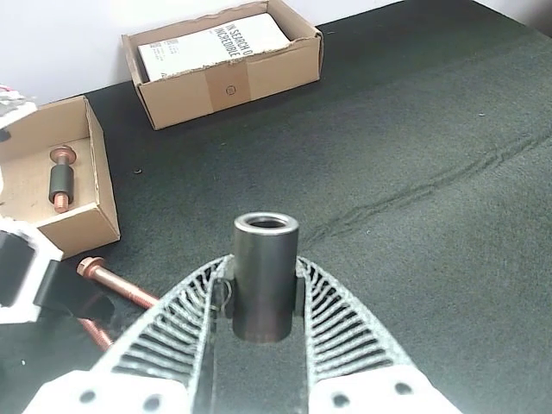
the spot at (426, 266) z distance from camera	268 millimetres
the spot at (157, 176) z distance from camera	362 millimetres
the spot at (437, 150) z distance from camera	339 millimetres
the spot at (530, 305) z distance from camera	241 millimetres
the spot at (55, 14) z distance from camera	409 millimetres
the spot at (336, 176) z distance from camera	334 millimetres
